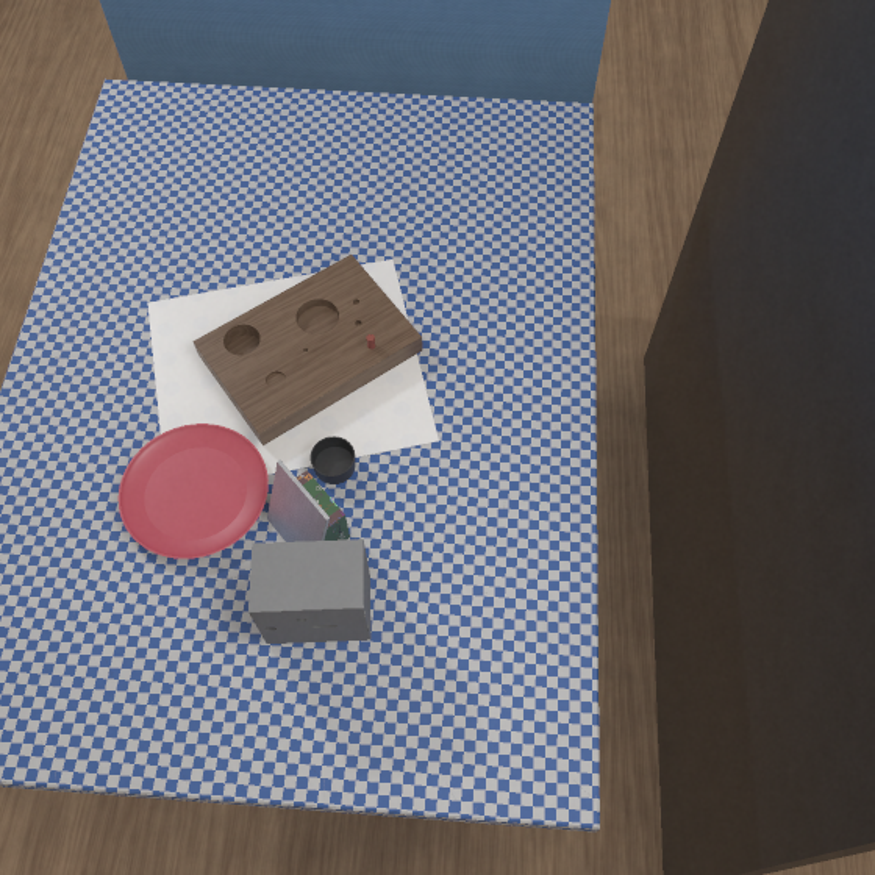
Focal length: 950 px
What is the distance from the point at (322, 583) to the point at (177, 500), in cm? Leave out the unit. 23.2
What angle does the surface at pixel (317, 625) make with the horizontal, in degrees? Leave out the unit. 90
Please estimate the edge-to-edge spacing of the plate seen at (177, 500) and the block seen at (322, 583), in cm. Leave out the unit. 5.0
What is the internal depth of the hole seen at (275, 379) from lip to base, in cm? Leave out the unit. 0.4
